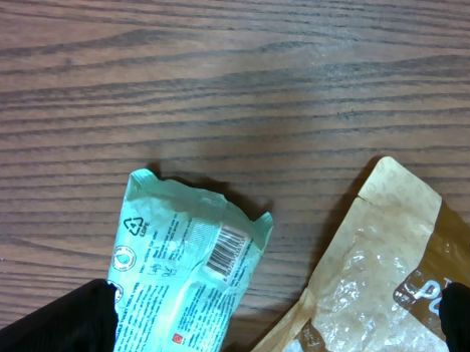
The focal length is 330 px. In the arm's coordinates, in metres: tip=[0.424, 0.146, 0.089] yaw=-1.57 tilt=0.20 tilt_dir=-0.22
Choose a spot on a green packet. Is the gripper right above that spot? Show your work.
Green packet: at (191, 244)
Spot straight below the gripper: (278, 202)
Error right in the picture ~ -0.045 m
Error up in the picture ~ -0.015 m
Picture right, in the arm's axes = (cos(yaw), sin(yaw)) = (cos(-1.57), sin(-1.57)) = (0.001, -1.000)
Picture up, in the arm's axes = (-sin(yaw), cos(yaw)) = (1.000, 0.001)
Move = error right * picture right + error up * picture up = -0.045 * (0.001, -1.000) + (-0.015) * (1.000, 0.001) = (-0.015, 0.045) m
New position = tip + move = (0.424, 0.146) + (-0.015, 0.045) = (0.409, 0.191) m
Distance to move = sqrt((-0.015)**2 + 0.045**2) = 0.047 m
Lined up (within 0.02 m)? 0.047 >= 0.02, so no
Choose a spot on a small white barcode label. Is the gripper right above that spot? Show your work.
Small white barcode label: at (233, 239)
Spot straight below the gripper: (278, 202)
Error right in the picture ~ -0.023 m
Error up in the picture ~ -0.013 m
Picture right, in the arm's axes = (cos(yaw), sin(yaw)) = (cos(-1.57), sin(-1.57)) = (0.001, -1.000)
Picture up, in the arm's axes = (-sin(yaw), cos(yaw)) = (1.000, 0.001)
Move = error right * picture right + error up * picture up = -0.023 * (0.001, -1.000) + (-0.013) * (1.000, 0.001) = (-0.013, 0.023) m
New position = tip + move = (0.424, 0.146) + (-0.013, 0.023) = (0.411, 0.169) m
Distance to move = sqrt((-0.013)**2 + 0.023**2) = 0.026 m
Lined up (within 0.02 m)? 0.026 >= 0.02, so no
